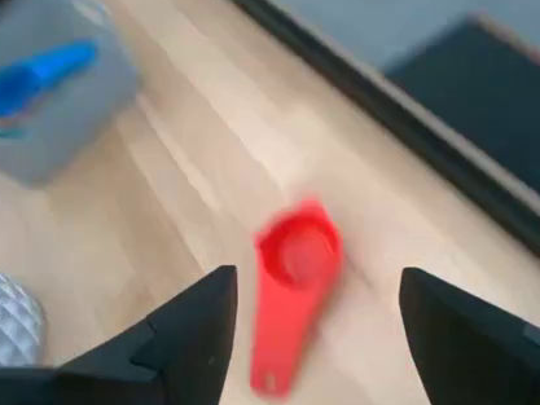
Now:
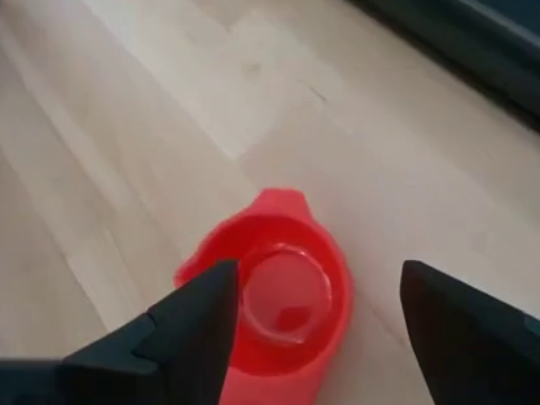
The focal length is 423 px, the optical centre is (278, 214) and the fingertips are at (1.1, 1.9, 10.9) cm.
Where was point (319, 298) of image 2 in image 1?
[324, 257]
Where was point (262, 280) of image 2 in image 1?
[296, 247]
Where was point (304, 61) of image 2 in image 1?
[327, 135]
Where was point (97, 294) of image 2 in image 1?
[198, 252]
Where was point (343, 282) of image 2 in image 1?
[339, 250]
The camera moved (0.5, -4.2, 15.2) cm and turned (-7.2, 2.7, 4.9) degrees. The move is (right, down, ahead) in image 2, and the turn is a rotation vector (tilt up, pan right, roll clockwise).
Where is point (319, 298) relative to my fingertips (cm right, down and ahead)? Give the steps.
Same point in image 1: (324, 257)
Lens distortion: small
With the camera's turn undone = (324, 257) rotated by (7.2, -2.7, -4.9) degrees = (305, 200)
Shift in y = 200 - 298 = -98 px
Pixels from centre = 200 - 214 = -14 px
Depth = (focal length × move down - pixels from centre × move ahead) / shift = (423 × (-4.2) - (-14) × 15.2) / (-98) = (-1776.6 - (-212.8)) / (-98) = -1563.8 / (-98) = 16.0 cm
Right of the camera = (x - centre x) × depth / focal length = (319 - 278) × 16.0 / 423 = 1.6 cm
Down from the camera = (y - centre y) × depth / focal length = (298 - 214) × 16.0 / 423 = 3.2 cm
Offset = (right, down, depth) - fingertips = (1.6, 3.2, 16.0) - (1.1, 1.9, 10.9) = (0.5, 1.3, 5.1) cm
Would closing now pinch that exact spot? no
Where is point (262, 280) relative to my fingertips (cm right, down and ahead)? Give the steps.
Same point in image 1: (296, 247)
Lens distortion: small
With the camera's turn undone = (296, 247) rotated by (7.2, -2.7, -4.9) degrees = (277, 193)
Shift in y = 193 - 280 = -87 px
Pixels from centre = 193 - 214 = -21 px
Depth = (focal length × move down - pixels from centre × move ahead) / shift = (423 × (-4.2) - (-21) × 15.2) / (-87) = (-1776.6 - (-319.2)) / (-87) = -1457.4 / (-87) = 16.8 cm
Right of the camera = (x - centre x) × depth / focal length = (262 - 278) × 16.8 / 423 = -0.6 cm
Down from the camera = (y - centre y) × depth / focal length = (280 - 214) × 16.8 / 423 = 2.6 cm
Offset = (right, down, depth) - fingertips = (-0.6, 2.6, 16.8) - (1.1, 1.9, 10.9) = (-1.7, 0.7, 5.9) cm
Would closing now pinch that exact spot? no
